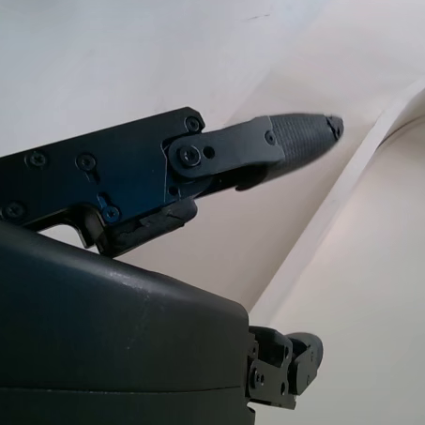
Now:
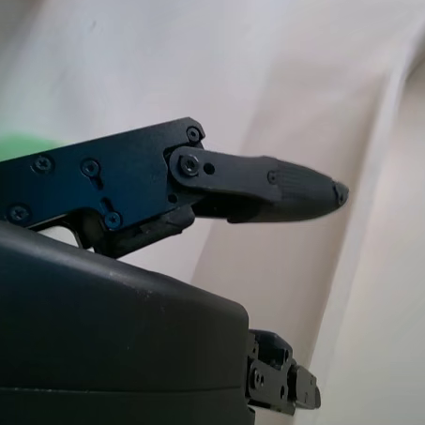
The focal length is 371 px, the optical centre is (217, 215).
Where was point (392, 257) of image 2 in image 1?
[322, 294]
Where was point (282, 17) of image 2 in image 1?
[298, 32]
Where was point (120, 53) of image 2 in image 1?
out of view
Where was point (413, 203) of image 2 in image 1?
[358, 249]
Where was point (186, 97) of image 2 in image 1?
[166, 54]
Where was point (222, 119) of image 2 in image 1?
[202, 99]
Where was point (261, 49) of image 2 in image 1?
[266, 51]
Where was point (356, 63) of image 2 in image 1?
[353, 104]
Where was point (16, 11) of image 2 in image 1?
out of view
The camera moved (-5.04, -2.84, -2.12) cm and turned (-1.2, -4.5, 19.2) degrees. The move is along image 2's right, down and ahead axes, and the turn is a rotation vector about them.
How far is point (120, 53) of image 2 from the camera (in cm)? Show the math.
Same point in image 1: out of view, so can't triangulate
Depth by eye ≈ 33.0 cm
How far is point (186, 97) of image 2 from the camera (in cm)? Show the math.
Same point in image 1: (166, 54)
Lens distortion: small
Without the rotation = (166, 54) rotated by (1.2, 4.5, -19.2) degrees = (144, 68)
Disparity in x = 144 − 186 = -42 px
Pixels from centre = 144 − 217 = -73 px
Depth = (focal length × move right − pixels from centre × move ahead) ÷ disparity = (371 × (-5.04) − (-73) × (-2.12)) ÷ (-42) = (-1869.84 − 154.76) ÷ (-42) = -2024.6 ÷ (-42) = 48.2 cm
